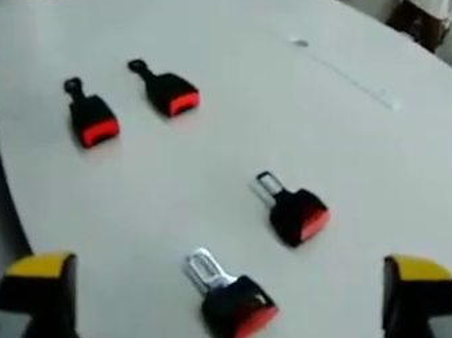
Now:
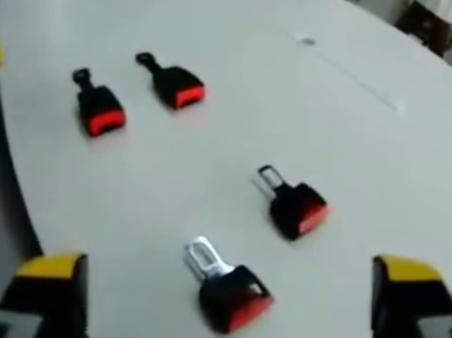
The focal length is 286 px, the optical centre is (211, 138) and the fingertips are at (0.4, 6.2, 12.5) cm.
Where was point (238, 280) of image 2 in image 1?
[241, 291]
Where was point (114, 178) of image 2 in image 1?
[109, 189]
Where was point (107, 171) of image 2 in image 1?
[101, 182]
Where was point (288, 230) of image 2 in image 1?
[289, 238]
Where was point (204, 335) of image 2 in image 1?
out of view
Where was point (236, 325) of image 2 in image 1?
[241, 336]
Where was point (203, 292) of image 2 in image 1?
[206, 305]
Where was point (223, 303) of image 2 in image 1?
[227, 315]
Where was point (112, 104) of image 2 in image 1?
[105, 113]
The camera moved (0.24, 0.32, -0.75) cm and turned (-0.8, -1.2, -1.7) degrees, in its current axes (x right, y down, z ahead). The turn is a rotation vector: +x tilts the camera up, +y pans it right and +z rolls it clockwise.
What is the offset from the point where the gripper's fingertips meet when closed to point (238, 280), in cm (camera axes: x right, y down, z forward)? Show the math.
Match in image 1: (241, 291)
Lens distortion: too large to triangulate
Depth by eye ≈ 21.3 cm
Right of the camera ≈ 2.2 cm
Down from the camera ≈ 11.7 cm
Offset = (right, down, depth) - fingertips = (2.2, 11.7, 21.3) - (0.4, 6.2, 12.5) = (1.8, 5.5, 8.8) cm
Is that point where the fingertips would close? no
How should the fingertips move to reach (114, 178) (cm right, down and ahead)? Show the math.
Match in image 1: (109, 189)
Lens distortion: small
With the camera's turn undone = (109, 189) rotated by (0.8, 1.2, 1.7) degrees = (115, 182)
Disparity in y = 182 - 178 = 4 px, too small to triangulate
Depth by eye ≈ 29.5 cm
Right of the camera ≈ -10.6 cm
Down from the camera ≈ 4.4 cm
Offset = (right, down, depth) - fingertips = (-10.6, 4.4, 29.5) - (0.4, 6.2, 12.5) = (-11.0, -1.8, 17.0) cm
Is that point where the fingertips would close? no
